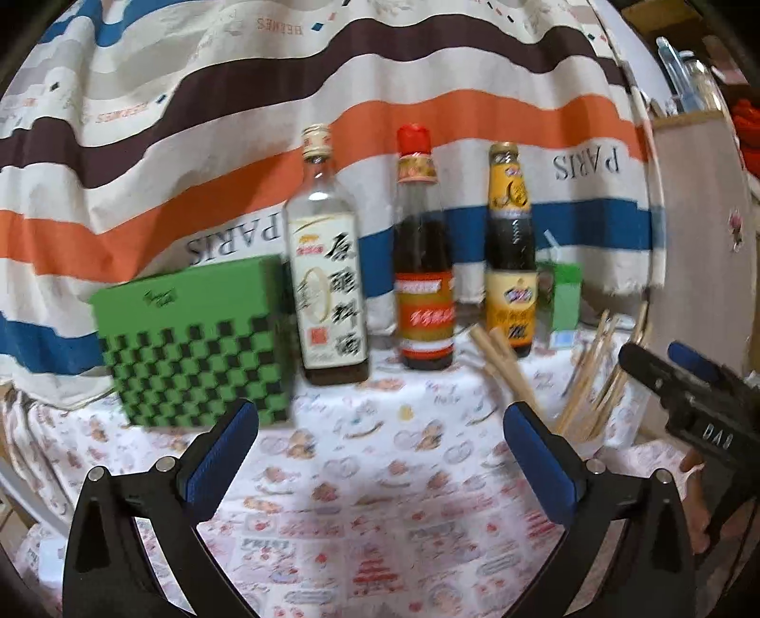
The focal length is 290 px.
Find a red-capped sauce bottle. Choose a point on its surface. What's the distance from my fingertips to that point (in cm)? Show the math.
Where the fingertips would meet: pixel (377, 393), depth ≈ 13.1 cm
Red-capped sauce bottle: pixel (422, 266), depth ≈ 27.5 cm
Forward = object depth - fingertip depth = 27.5 - 13.1 = 14.4 cm
Right of the fingertips ≈ 4.3 cm
Down from the fingertips ≈ -8.3 cm
Distance = √(forward² + right² + down²) = √(14.4² + 4.3² + (-8.3)²) = 17.2 cm
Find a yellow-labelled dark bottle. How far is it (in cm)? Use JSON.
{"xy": [510, 256], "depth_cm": 28.2}
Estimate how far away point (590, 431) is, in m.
0.228
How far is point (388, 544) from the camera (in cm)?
22.9
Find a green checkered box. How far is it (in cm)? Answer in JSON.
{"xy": [190, 352], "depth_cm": 19.3}
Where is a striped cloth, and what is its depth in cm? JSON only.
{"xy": [237, 143], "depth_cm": 24.4}
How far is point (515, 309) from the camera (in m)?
0.292
